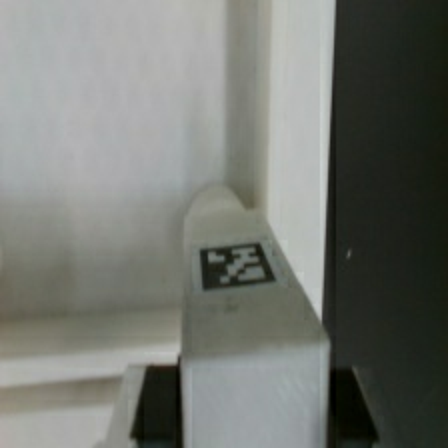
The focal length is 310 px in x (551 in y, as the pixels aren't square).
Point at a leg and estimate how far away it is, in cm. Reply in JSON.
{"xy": [249, 301], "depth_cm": 7.0}
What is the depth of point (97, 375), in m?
0.13
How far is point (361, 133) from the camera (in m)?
0.17
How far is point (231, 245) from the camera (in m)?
0.09
